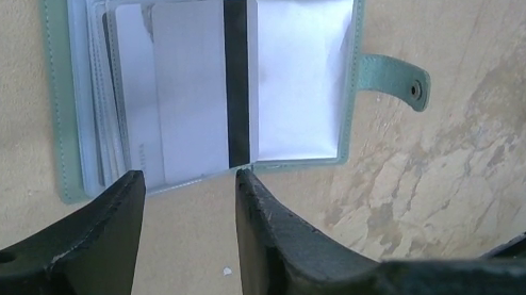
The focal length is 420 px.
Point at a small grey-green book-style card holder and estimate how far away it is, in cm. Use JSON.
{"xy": [188, 79], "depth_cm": 19.4}
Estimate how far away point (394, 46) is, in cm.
26.2
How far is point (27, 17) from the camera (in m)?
0.17
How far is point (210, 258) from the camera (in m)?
0.24
